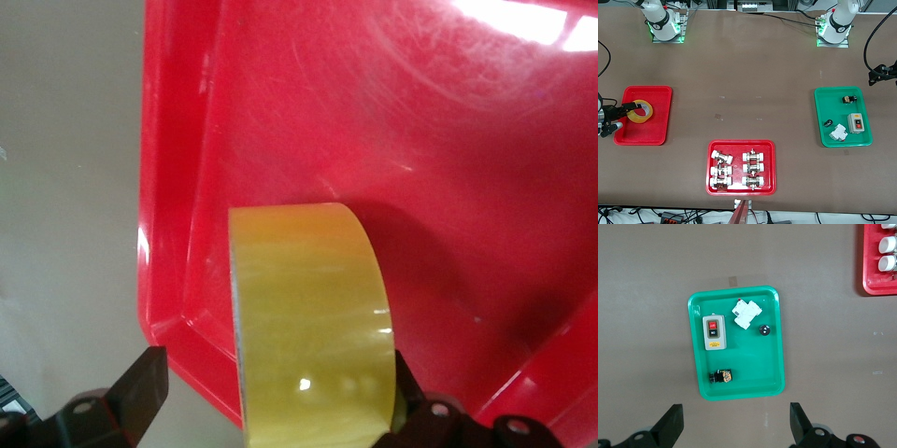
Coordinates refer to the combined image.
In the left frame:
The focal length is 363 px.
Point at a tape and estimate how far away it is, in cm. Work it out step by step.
Position in the image: (314, 327)
Edges: (235, 331), (391, 322)
Size in the image = √((391 - 235)² + (331 - 322)²) = 156 px
Real size ≈ 5.3 cm
Distance = focal length · real size / size in the image = 363 · 5.3 / 156 = 12.3 cm
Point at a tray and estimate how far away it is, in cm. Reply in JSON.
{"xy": [392, 141], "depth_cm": 16.7}
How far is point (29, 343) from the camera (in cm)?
60.8
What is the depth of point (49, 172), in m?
0.36
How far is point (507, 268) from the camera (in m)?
0.16
